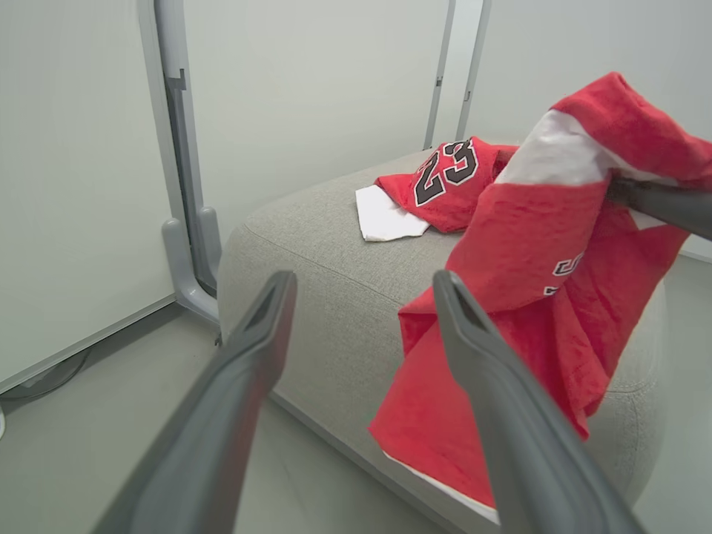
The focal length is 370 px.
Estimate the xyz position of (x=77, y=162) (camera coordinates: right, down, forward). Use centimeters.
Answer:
(-41.3, -15.5, 54.2)

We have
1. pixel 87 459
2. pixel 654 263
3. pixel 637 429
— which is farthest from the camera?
pixel 87 459

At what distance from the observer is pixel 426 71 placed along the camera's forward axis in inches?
50.01

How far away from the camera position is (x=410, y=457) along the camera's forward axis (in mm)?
247

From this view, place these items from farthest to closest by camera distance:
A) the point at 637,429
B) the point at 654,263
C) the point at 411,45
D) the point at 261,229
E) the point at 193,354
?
the point at 411,45
the point at 193,354
the point at 261,229
the point at 637,429
the point at 654,263

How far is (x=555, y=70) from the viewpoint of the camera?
1.105 meters

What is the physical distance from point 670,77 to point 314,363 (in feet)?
4.170

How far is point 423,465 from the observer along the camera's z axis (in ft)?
0.793

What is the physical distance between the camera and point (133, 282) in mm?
688

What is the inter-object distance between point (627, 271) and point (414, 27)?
1199mm

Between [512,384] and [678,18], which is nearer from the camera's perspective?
[512,384]

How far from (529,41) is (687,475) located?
1.230 m

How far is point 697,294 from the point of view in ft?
3.410

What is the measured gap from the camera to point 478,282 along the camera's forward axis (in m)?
0.200

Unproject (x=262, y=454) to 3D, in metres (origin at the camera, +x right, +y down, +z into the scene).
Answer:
(-0.143, 0.291, 0.573)

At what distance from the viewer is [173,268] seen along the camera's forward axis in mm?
744

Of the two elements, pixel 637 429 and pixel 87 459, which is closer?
pixel 637 429

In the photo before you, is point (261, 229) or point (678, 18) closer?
point (261, 229)

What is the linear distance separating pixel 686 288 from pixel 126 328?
1.555m

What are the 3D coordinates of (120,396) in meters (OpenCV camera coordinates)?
(-0.410, 0.226, 0.647)

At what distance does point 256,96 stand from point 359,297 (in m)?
0.573

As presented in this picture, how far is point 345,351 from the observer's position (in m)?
0.401

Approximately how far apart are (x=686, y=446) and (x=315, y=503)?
0.655 m
